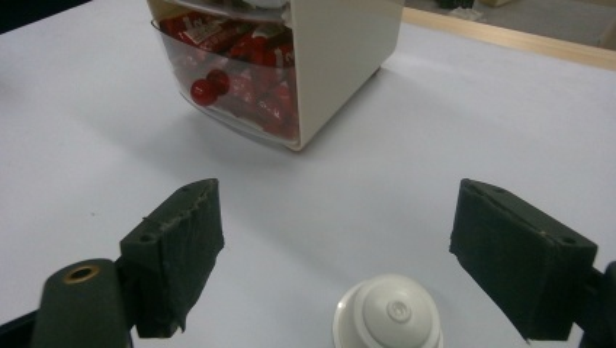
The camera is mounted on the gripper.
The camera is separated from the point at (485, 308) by 16.5 cm.
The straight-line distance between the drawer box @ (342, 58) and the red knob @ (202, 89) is 9.3 cm.
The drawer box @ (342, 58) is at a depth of 21.2 cm.
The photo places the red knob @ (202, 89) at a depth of 19.9 cm.
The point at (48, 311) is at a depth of 5.0 cm.
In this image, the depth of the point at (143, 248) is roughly 6.1 cm.
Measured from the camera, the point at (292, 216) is 20.6 cm away.
